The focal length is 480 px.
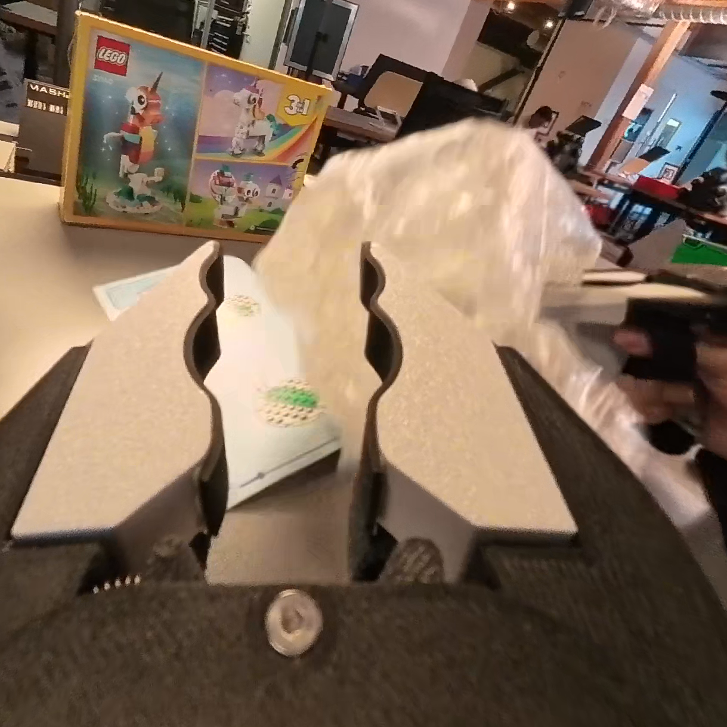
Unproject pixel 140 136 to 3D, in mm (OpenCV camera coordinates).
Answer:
(-162, -164, 307)

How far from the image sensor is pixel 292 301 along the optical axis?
19.2cm

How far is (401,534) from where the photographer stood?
82 millimetres

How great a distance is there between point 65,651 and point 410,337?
7.2 cm

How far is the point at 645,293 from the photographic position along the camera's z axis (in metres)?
0.287

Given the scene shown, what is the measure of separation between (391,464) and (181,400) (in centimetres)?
3.6

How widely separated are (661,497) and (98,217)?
414 millimetres

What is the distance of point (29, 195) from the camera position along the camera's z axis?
332mm

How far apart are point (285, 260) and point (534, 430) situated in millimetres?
136

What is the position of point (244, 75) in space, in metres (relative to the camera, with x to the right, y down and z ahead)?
(-0.089, -0.215, 0.320)

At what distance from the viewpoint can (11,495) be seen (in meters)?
0.063

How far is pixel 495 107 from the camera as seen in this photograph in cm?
212.2

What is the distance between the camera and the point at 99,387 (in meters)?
0.079

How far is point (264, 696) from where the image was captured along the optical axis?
49 mm

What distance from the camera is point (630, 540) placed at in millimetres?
71

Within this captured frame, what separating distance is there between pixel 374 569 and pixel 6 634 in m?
0.158

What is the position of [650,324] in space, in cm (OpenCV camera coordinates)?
(15.2, -2.6, 28.6)
